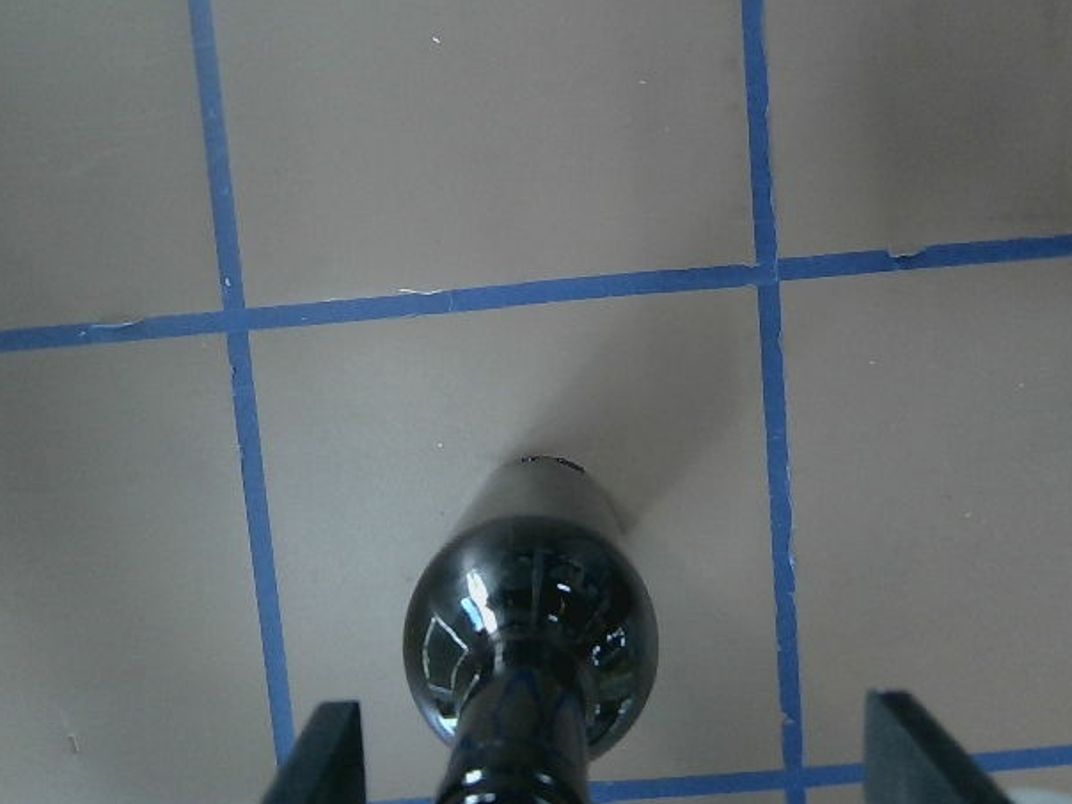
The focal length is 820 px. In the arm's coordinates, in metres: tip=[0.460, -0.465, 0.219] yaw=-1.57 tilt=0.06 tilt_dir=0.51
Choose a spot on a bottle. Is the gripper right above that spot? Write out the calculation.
Bottle: pixel (535, 643)
Where the gripper would land: (599, 624)
Error right in the picture ~ -0.017 m
Error up in the picture ~ 0.000 m
Picture right, in the arm's axes = (cos(yaw), sin(yaw)) = (cos(-1.57), sin(-1.57)) = (0.001, -1.000)
Picture up, in the arm's axes = (-sin(yaw), cos(yaw)) = (1.000, 0.001)
Move = error right * picture right + error up * picture up = -0.017 * (0.001, -1.000) + 0.000 * (1.000, 0.001) = (0.000, 0.017) m
Target = tip + move = (0.460, -0.465) + (0.000, 0.017) = (0.460, -0.448) m
Length of the move = sqrt(0.000**2 + 0.017**2) = 0.017 m
Lined up (within 0.02 m)? 0.017 < 0.02, so yes
